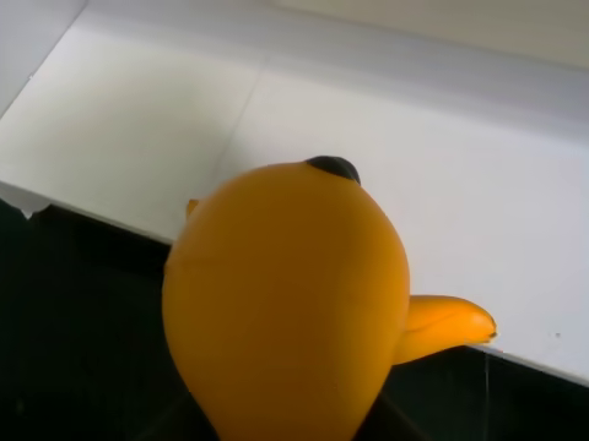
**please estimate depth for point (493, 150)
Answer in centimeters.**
Roughly 24.9 cm.

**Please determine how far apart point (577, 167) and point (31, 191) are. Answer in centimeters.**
roughly 33.3 cm

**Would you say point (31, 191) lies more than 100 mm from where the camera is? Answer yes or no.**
yes

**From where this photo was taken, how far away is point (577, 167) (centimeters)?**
About 24.4 cm from the camera.

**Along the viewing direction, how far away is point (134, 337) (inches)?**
The depth is 11.6 in.

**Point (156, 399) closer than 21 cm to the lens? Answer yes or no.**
no

